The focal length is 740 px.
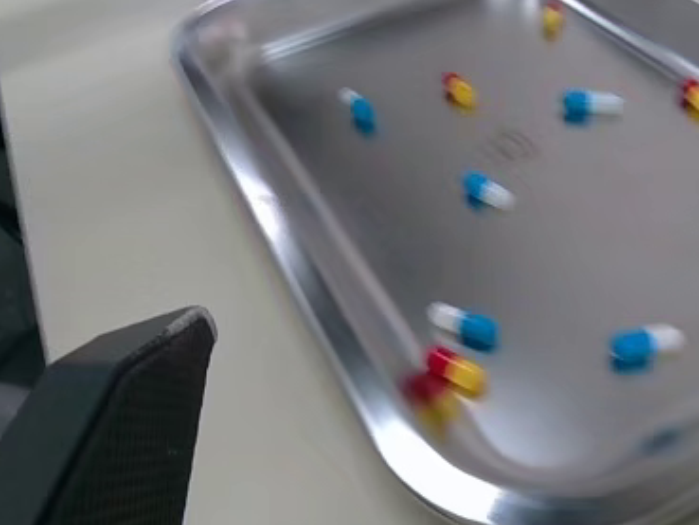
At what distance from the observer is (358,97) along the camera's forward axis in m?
0.313

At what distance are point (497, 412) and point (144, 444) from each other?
5.42 inches

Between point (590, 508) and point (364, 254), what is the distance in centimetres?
12.3

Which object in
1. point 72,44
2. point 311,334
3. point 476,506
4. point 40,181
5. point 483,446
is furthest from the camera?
point 72,44

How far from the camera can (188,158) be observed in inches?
12.27

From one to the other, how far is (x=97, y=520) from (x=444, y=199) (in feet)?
0.700

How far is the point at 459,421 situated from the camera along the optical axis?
193 millimetres

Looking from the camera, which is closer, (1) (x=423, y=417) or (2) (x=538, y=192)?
(1) (x=423, y=417)

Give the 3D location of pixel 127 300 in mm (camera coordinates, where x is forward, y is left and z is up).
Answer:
(257, 75, -13)

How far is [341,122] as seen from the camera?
313 millimetres

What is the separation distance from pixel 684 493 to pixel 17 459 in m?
0.127

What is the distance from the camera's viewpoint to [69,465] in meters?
0.062

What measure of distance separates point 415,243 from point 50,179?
16.4cm

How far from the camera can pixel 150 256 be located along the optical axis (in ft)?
0.888

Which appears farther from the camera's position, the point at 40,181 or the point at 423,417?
the point at 40,181

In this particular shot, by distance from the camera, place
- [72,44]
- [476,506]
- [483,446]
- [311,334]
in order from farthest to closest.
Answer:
[72,44] → [311,334] → [483,446] → [476,506]

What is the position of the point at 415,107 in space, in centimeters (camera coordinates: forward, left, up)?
(31.2, -2.8, 6.5)

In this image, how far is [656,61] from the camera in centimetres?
30.9

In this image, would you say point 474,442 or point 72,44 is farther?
point 72,44

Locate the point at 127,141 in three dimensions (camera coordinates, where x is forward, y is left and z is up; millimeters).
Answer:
(329, 95, 52)

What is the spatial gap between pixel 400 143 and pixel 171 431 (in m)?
0.225

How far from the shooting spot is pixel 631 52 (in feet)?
1.040

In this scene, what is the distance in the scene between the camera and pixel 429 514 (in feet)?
0.592
